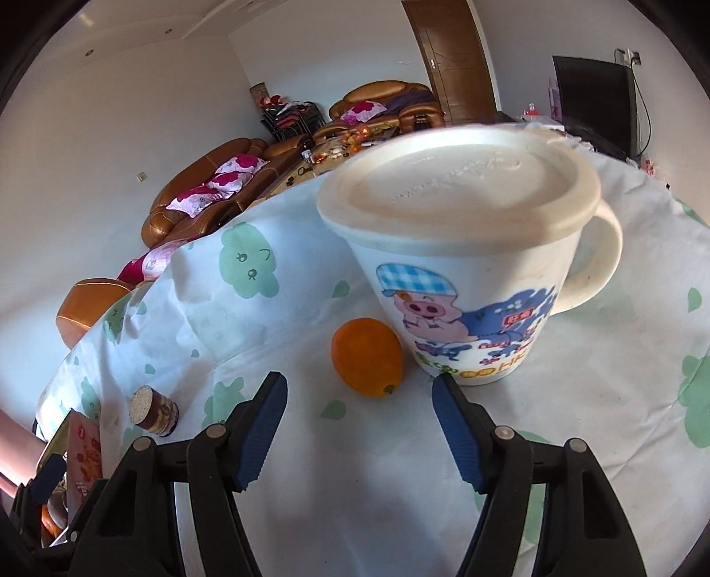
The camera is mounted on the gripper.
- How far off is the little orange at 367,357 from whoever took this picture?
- 12.3 cm.
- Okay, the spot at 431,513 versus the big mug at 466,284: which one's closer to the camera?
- The big mug at 466,284.
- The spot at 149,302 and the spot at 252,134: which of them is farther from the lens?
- The spot at 252,134.
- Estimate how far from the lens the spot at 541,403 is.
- 10.2 cm.
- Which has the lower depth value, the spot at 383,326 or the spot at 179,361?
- The spot at 383,326.
